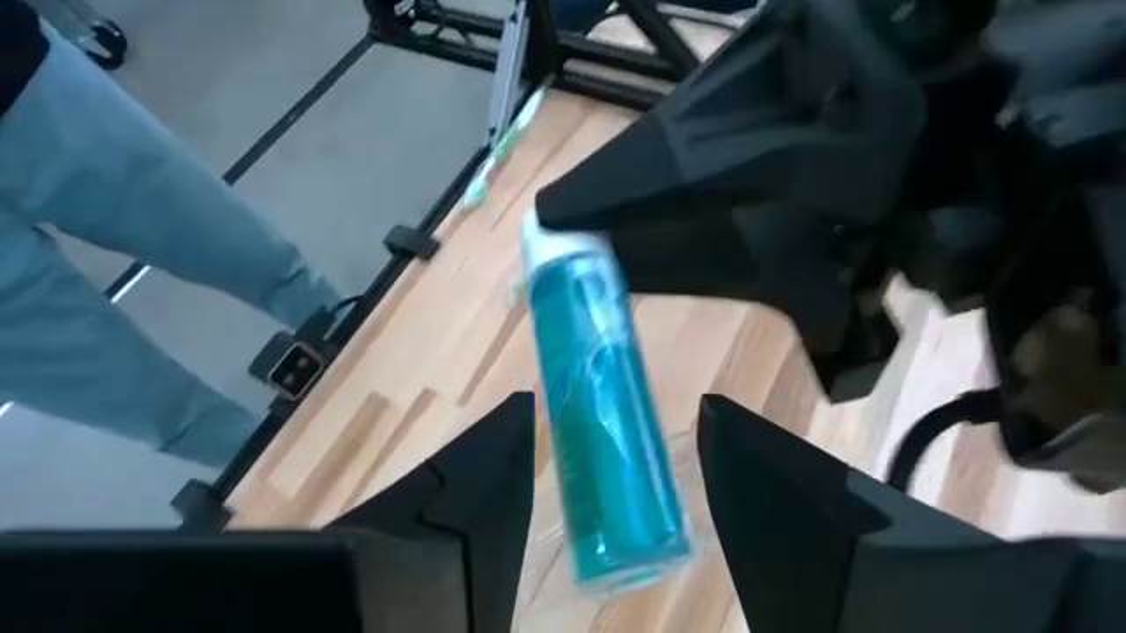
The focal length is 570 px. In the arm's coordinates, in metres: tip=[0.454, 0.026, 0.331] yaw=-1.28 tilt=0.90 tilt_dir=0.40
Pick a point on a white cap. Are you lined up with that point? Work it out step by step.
White cap: at (546, 245)
Spot straight below the gripper: (618, 415)
Gap right in the picture ~ -0.015 m
Gap up in the picture ~ 0.043 m
Picture right, in the arm's axes = (cos(yaw), sin(yaw)) = (cos(-1.28), sin(-1.28)) = (0.287, -0.958)
Picture up, in the arm's axes = (-sin(yaw), cos(yaw)) = (0.958, 0.287)
Move = gap right * picture right + gap up * picture up = -0.015 * (0.287, -0.958) + 0.043 * (0.958, 0.287) = (0.037, 0.027) m
Goal = tip + move = (0.454, 0.026) + (0.037, 0.027) = (0.491, 0.053) m
Length of the move = sqrt(0.037**2 + 0.027**2) = 0.046 m
Lined up (within 0.02 m)? 0.046 >= 0.02, so no
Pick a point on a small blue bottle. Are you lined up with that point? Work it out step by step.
Small blue bottle: at (627, 524)
Spot straight below the gripper: (618, 415)
Gap right in the picture ~ 0.001 m
Gap up in the picture ~ -0.021 m
Picture right, in the arm's axes = (cos(yaw), sin(yaw)) = (cos(-1.28), sin(-1.28)) = (0.287, -0.958)
Picture up, in the arm's axes = (-sin(yaw), cos(yaw)) = (0.958, 0.287)
Move = gap right * picture right + gap up * picture up = 0.001 * (0.287, -0.958) + (-0.021) * (0.958, 0.287) = (-0.020, -0.007) m
Goal = tip + move = (0.454, 0.026) + (-0.020, -0.007) = (0.434, 0.019) m
Length of the move = sqrt((-0.020)**2 + (-0.007)**2) = 0.021 m
Lined up (within 0.02 m)? 0.021 >= 0.02, so no
